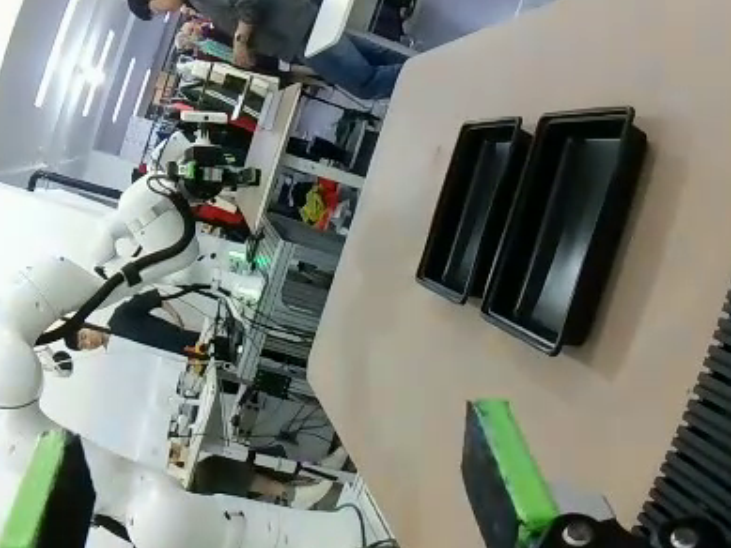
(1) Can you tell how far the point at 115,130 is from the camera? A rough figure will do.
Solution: The camera is 682 centimeters from the point at 115,130.
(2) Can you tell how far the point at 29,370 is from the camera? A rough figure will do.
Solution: The camera is 97 centimeters from the point at 29,370.
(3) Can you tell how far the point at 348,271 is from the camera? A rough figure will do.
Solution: The camera is 114 centimeters from the point at 348,271.
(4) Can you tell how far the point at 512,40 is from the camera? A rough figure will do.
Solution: The camera is 76 centimeters from the point at 512,40.
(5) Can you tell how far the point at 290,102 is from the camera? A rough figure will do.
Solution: The camera is 265 centimeters from the point at 290,102.
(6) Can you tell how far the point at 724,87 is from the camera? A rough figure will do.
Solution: The camera is 41 centimeters from the point at 724,87.
